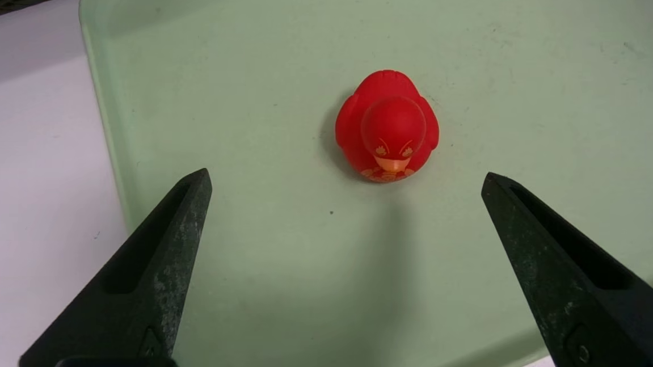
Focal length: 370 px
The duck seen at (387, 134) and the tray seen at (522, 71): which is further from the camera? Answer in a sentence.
Between the duck seen at (387, 134) and the tray seen at (522, 71), the one lying at greater depth is the tray.

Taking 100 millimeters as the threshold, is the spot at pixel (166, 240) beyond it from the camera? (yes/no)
no

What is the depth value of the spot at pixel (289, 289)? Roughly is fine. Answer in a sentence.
The spot at pixel (289, 289) is at a depth of 161 millimeters.

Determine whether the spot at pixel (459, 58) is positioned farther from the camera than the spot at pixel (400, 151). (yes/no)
yes

